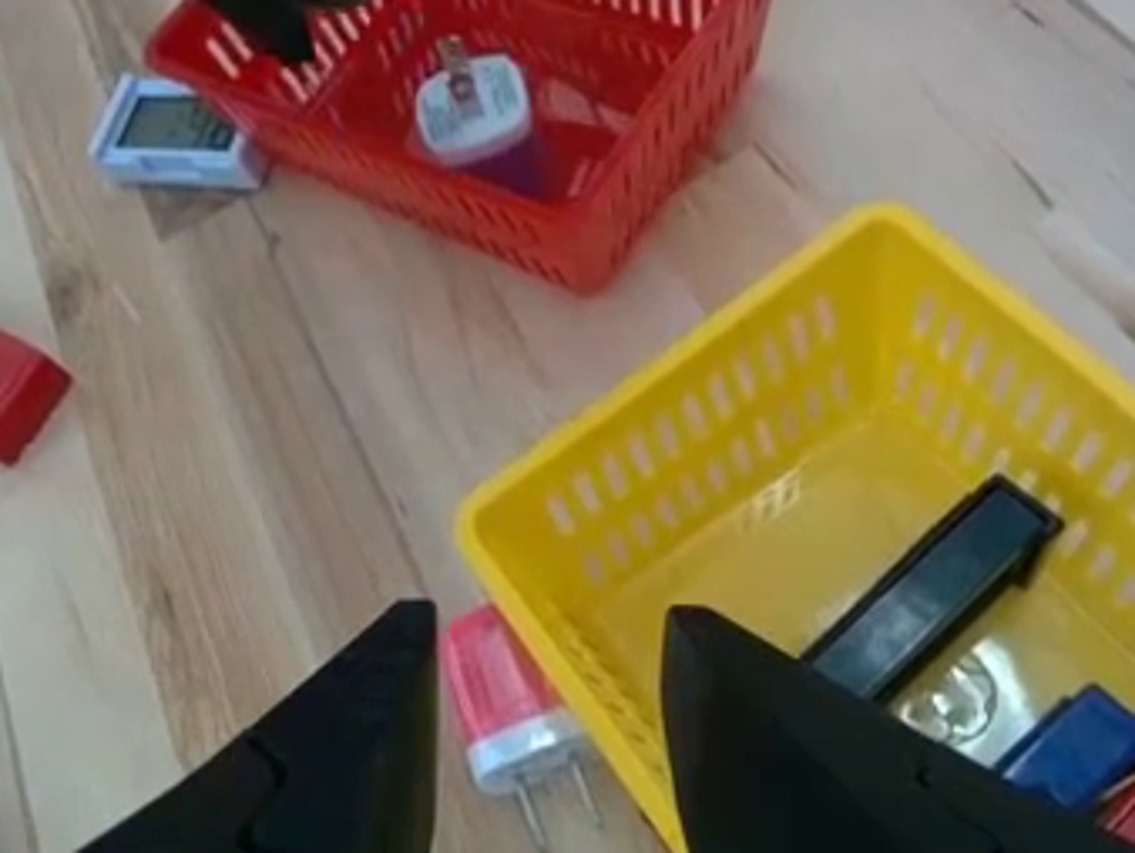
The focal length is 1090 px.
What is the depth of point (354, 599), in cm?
28.6
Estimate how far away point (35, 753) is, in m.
0.295
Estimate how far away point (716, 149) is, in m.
0.310
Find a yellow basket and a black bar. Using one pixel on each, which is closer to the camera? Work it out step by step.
Yellow basket: at (743, 485), depth ≈ 25.8 cm
Black bar: at (975, 555), depth ≈ 21.0 cm
Depths: 21.0 < 25.8
Closer: black bar
